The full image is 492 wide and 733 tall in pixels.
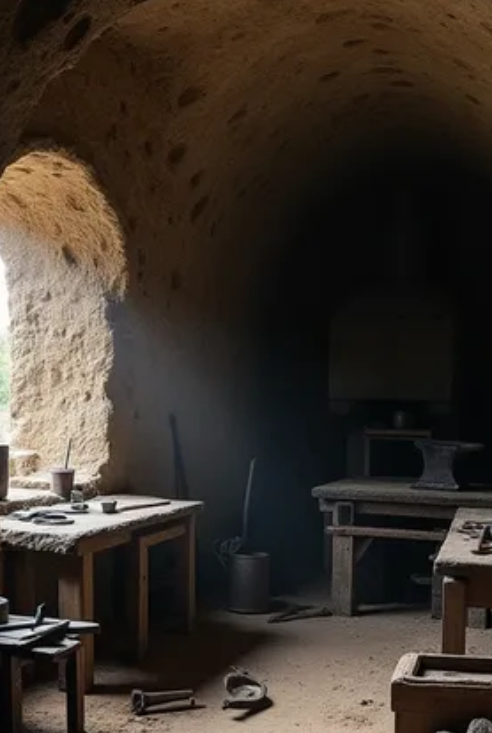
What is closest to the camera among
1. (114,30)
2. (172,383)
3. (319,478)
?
(114,30)

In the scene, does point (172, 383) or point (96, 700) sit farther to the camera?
point (172, 383)

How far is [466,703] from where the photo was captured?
4.72 m

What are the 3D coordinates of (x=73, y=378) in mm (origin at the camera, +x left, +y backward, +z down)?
(1166, -7574, 81)

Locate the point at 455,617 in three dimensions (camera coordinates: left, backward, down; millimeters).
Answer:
(-1024, -5317, 1221)

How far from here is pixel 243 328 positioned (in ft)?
32.5

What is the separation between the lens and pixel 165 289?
322 inches

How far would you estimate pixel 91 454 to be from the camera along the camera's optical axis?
7501 mm

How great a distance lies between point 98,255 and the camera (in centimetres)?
748

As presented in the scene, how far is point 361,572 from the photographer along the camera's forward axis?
30.0 feet

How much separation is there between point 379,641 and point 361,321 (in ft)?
10.6

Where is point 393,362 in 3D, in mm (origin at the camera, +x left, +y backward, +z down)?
(-1287, -9652, -37)

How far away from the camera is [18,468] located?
7.44 meters

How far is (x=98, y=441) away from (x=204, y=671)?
1.76 metres

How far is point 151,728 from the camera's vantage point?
5.52 m

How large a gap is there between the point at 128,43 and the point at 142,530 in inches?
118

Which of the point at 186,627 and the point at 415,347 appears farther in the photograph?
the point at 415,347

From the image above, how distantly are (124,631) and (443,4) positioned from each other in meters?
4.32

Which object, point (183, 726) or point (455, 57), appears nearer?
point (183, 726)

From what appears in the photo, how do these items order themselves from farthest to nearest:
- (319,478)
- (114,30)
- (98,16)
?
(319,478) > (114,30) > (98,16)

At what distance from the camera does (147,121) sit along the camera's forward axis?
292 inches

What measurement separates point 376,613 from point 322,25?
4.30 meters

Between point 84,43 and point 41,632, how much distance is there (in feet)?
8.72
